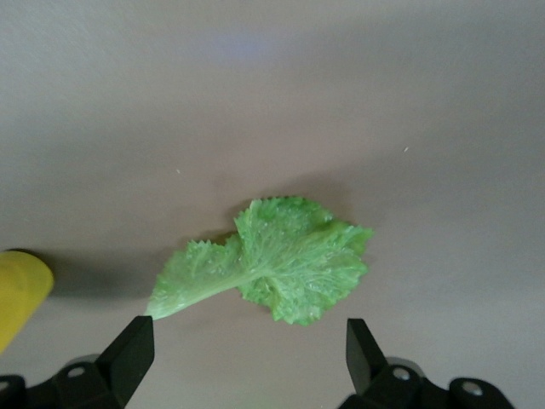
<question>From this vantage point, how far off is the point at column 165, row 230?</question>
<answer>That's 0.245 metres.</answer>
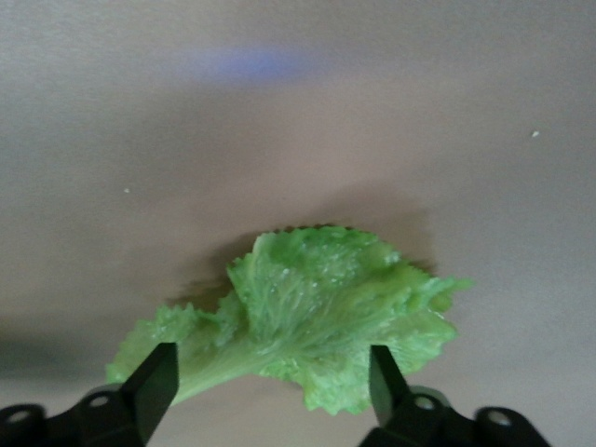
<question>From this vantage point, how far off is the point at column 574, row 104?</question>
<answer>That's 0.129 metres.</answer>
